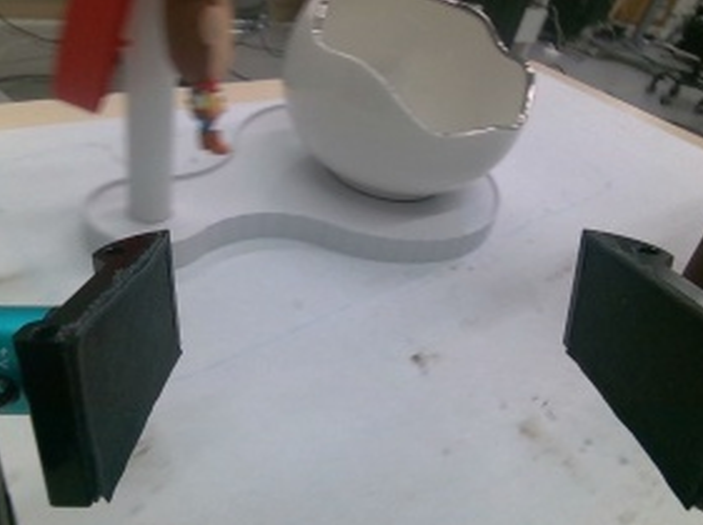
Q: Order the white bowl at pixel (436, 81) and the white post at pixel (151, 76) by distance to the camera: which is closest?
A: the white post
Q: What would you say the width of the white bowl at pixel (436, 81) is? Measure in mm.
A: 123mm
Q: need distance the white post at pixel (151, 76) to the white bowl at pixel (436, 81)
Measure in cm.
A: 19.3cm
